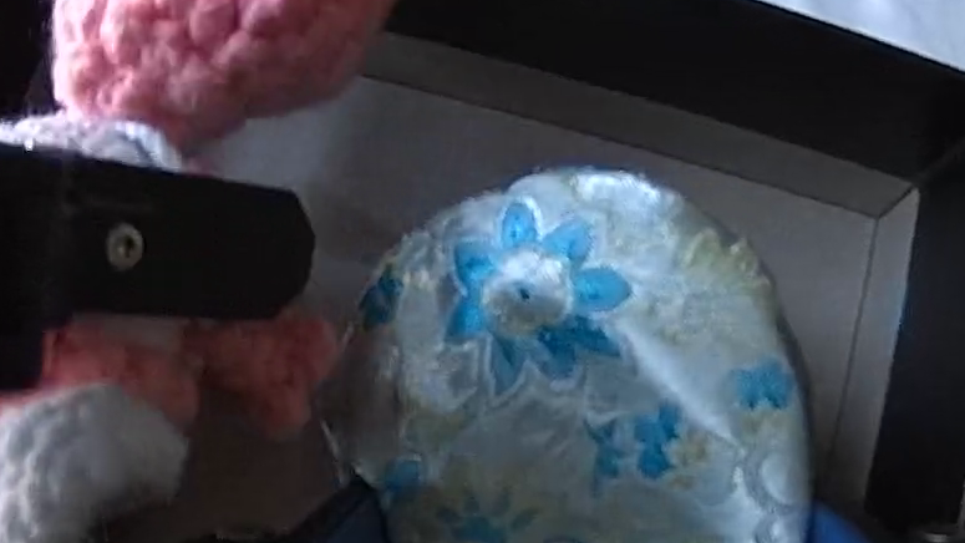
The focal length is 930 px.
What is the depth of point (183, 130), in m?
0.123
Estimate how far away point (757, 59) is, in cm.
16.2
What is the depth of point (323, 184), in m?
0.200
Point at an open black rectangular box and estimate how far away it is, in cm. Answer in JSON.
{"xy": [955, 299], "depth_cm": 14.9}
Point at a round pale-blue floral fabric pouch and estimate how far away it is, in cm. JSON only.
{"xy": [582, 399], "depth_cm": 12.5}
